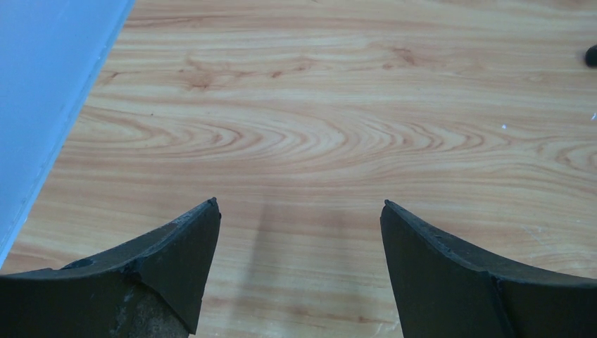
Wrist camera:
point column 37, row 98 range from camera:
28 cm
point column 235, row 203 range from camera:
22 cm
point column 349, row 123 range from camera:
24 cm
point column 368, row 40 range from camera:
28 cm
